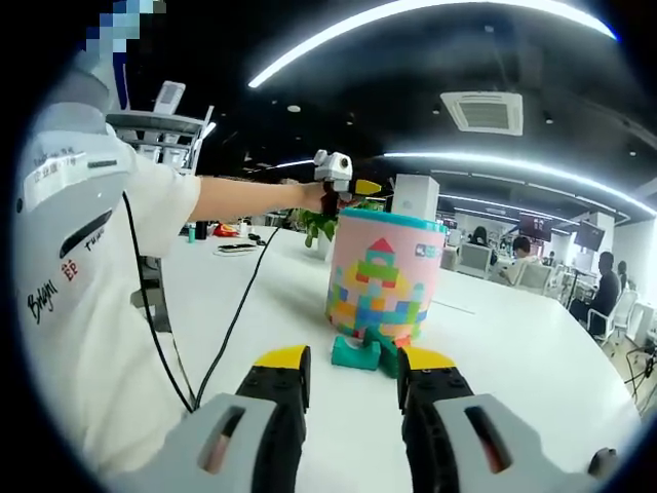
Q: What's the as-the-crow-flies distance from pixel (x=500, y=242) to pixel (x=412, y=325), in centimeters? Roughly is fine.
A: I get 560cm.
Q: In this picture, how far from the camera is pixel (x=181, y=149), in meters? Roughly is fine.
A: 1.69m.
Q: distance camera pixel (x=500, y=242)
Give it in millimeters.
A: Somewhere near 4416mm.
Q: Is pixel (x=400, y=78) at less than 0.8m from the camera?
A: No
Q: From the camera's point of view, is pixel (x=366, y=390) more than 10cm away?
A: Yes
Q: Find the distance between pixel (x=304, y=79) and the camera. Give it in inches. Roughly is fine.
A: Looks like 86in.
